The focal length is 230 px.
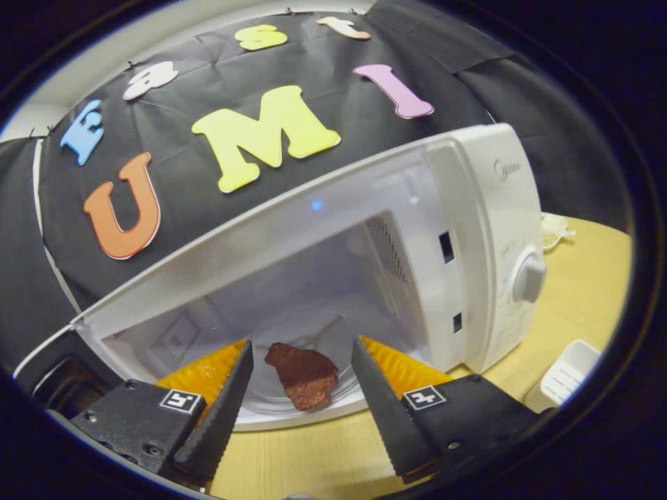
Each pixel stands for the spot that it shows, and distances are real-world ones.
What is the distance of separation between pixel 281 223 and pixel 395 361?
108 mm

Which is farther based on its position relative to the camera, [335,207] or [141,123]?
[141,123]

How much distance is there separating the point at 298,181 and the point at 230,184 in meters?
0.182

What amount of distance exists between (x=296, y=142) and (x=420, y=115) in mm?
445

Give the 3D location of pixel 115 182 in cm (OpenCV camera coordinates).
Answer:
(-64.6, -25.2, 39.7)

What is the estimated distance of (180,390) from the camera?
6.5 cm

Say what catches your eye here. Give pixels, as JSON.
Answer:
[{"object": "microwave", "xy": [470, 229]}, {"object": "food", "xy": [303, 375]}]

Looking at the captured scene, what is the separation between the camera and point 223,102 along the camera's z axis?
47.5 cm

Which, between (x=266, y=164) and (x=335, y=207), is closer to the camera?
(x=335, y=207)

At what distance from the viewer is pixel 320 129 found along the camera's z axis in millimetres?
550

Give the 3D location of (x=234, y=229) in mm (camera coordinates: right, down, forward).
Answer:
(-45, -11, 94)

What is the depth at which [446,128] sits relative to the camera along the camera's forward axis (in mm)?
603

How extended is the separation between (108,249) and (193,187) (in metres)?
0.363

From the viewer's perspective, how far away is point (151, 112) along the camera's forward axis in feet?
1.297

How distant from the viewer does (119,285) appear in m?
0.422

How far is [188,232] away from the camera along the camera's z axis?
1.607 feet

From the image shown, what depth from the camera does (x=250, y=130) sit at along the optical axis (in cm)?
51.3

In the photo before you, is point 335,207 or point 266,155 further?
point 266,155
